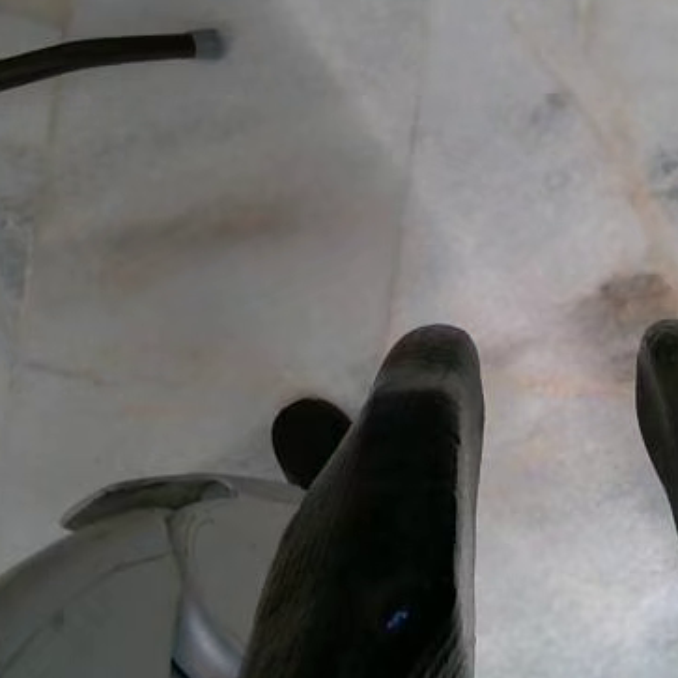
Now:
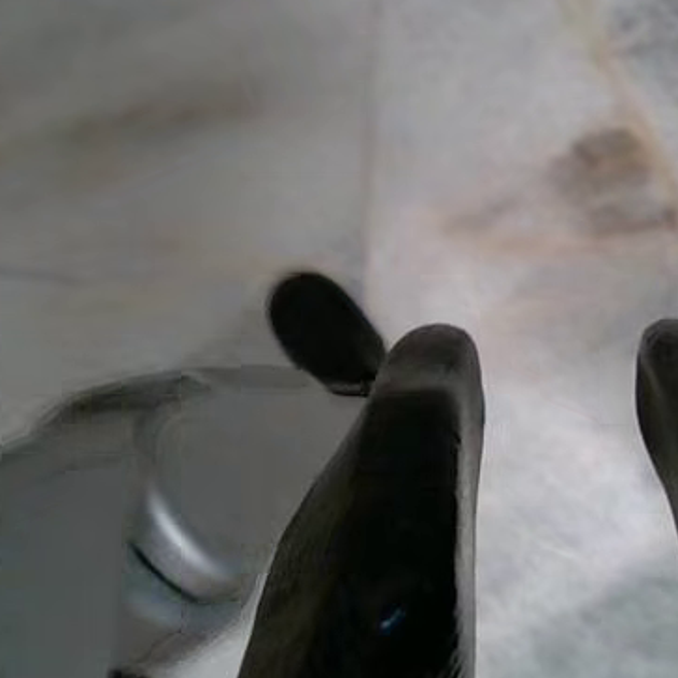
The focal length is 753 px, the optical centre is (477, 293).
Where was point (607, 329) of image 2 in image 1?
[621, 480]
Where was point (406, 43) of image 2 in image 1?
[441, 173]
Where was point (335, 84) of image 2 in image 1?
[368, 210]
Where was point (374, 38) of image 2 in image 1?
[410, 166]
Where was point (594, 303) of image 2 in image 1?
[610, 452]
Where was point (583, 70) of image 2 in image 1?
[618, 210]
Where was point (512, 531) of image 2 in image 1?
out of view
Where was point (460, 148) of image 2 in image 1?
[486, 282]
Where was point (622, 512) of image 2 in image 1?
[621, 675]
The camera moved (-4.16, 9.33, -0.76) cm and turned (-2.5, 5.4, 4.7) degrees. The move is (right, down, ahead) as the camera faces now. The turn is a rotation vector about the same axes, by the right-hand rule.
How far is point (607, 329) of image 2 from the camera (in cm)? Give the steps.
Match in image 1: (621, 480)
Lens distortion: small
Corrected for the turn = (621, 480) rotated by (2.5, -5.4, -4.7) degrees = (561, 434)
Shift in y = 434 − 329 = 105 px
Pixels from centre = 434 − 293 = 141 px
Depth = (focal length × move down − pixels from centre × move ahead) / shift = (753 × 9.33 − 141 × (-0.76)) / 105 = (7025.49 − (-107.16)) / 105 = 7132.65 / 105 = 67.9 cm
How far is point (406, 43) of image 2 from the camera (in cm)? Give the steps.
Match in image 1: (441, 173)
Lens distortion: small
Corrected for the turn = (441, 173) rotated by (2.5, -5.4, -4.7) degrees = (358, 144)
Shift in y = 144 − 43 = 101 px
Pixels from centre = 144 − 293 = -149 px
Depth = (focal length × move down − pixels from centre × move ahead) / shift = (753 × 9.33 − (-149) × (-0.76)) / 101 = (7025.49 − 113.24) / 101 = 6912.25 / 101 = 68.4 cm
